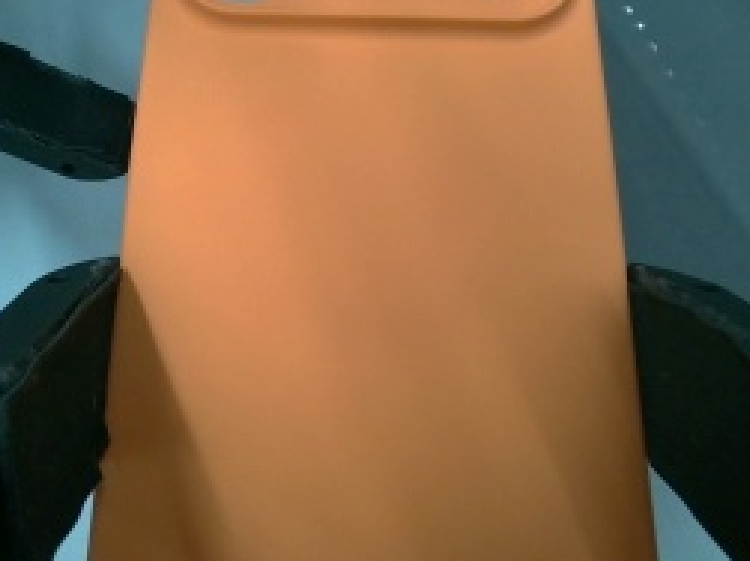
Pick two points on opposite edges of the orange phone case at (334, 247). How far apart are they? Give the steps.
True size: about 6.5 cm
Endpoints: (124, 247), (623, 247)
Size in pixels = 623 - 124 = 499 px
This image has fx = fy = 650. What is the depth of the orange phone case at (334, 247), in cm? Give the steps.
Depth = focal length * true size / size in pixels = 650 * 6.5 / 499 = 8.5 cm
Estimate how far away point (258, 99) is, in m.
0.089
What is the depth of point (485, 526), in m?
0.075
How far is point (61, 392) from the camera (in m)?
0.069
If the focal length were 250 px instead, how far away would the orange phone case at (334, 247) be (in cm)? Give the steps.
Depth = focal length * true size / size in pixels = 250 * 6.5 / 499 = 3.3 cm
